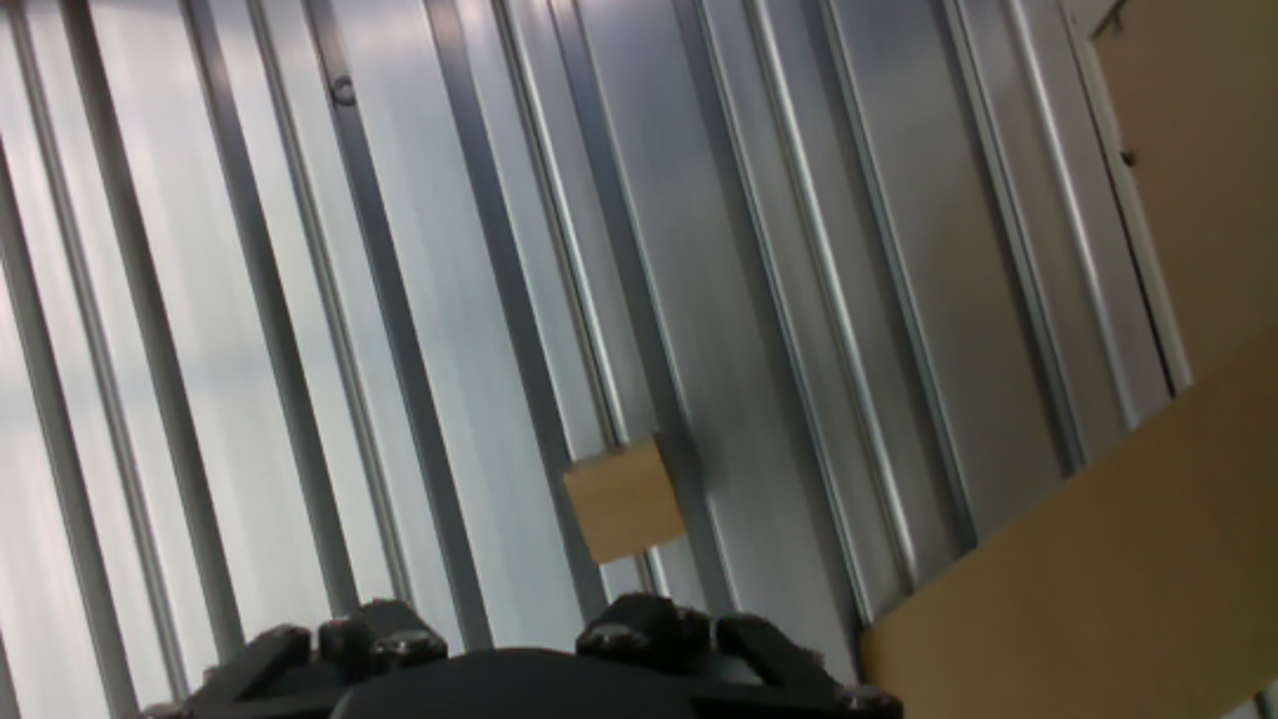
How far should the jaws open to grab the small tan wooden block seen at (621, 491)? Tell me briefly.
About 1.2 inches across.
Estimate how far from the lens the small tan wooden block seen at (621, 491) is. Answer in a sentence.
It's about 12.8 inches away.
